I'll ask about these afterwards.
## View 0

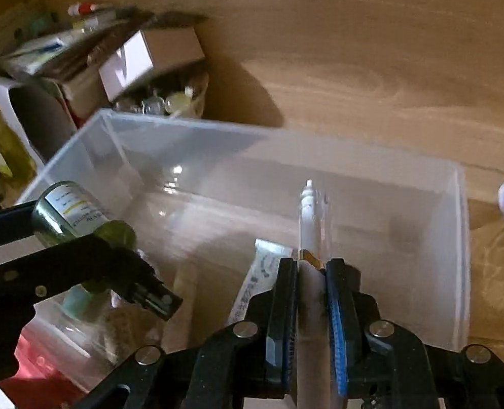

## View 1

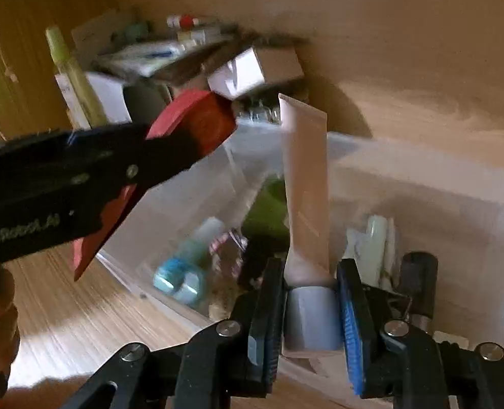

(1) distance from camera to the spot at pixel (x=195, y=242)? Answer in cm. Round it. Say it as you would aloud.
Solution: twenty-six centimetres
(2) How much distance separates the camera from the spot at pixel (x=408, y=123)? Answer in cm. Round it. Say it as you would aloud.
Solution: twenty-eight centimetres
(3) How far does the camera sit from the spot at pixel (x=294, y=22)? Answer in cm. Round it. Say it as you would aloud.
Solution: twenty-eight centimetres
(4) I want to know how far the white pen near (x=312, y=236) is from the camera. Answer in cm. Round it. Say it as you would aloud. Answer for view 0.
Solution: thirteen centimetres
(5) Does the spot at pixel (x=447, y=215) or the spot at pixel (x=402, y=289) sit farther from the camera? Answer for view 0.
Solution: the spot at pixel (x=402, y=289)
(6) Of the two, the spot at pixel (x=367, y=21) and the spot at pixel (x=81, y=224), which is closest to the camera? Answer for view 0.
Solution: the spot at pixel (x=81, y=224)
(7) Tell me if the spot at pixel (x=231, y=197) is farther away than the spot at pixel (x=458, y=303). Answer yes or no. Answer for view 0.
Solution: yes
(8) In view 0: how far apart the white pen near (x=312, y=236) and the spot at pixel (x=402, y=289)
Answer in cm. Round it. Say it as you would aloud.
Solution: nine centimetres
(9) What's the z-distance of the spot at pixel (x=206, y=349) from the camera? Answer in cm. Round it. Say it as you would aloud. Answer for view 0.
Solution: seven centimetres
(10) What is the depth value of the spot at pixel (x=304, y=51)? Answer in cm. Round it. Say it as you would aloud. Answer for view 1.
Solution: thirty centimetres
